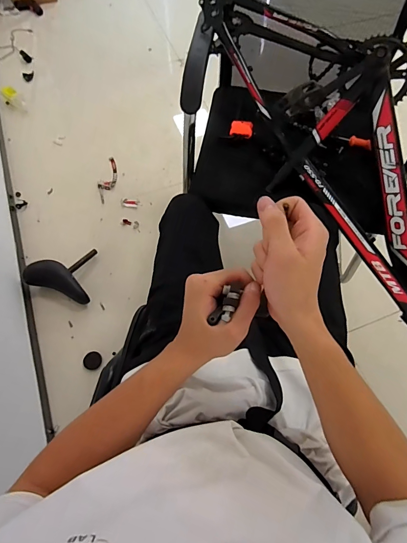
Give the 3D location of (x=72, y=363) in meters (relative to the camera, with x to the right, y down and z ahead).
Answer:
(-0.400, 0.282, 1.045)

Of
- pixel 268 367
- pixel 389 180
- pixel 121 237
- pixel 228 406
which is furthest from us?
pixel 121 237

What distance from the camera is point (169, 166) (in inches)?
55.74

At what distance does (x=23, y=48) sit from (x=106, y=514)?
2.200m

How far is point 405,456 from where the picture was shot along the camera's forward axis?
12.82 inches

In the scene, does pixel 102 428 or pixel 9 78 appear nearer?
pixel 102 428

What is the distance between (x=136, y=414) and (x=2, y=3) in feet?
8.548

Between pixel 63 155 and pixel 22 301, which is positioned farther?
pixel 63 155

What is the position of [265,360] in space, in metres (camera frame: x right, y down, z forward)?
(0.093, 0.134, 0.510)

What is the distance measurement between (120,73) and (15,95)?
0.495 metres

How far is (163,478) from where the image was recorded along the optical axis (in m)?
0.325

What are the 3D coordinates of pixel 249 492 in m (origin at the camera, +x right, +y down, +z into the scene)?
(0.045, 0.214, 0.327)

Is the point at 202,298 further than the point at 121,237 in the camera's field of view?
No

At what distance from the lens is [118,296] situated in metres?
1.163

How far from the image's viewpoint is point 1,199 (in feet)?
3.938

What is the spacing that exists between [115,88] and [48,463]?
5.575 feet

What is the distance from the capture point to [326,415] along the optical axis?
346 millimetres

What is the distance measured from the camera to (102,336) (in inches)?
43.26

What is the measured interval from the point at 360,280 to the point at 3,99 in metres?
1.690

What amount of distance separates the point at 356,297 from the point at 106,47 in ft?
5.780

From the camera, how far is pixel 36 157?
4.728ft

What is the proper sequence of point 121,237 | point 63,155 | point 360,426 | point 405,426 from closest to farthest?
point 360,426, point 405,426, point 121,237, point 63,155

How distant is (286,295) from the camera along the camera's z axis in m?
0.295
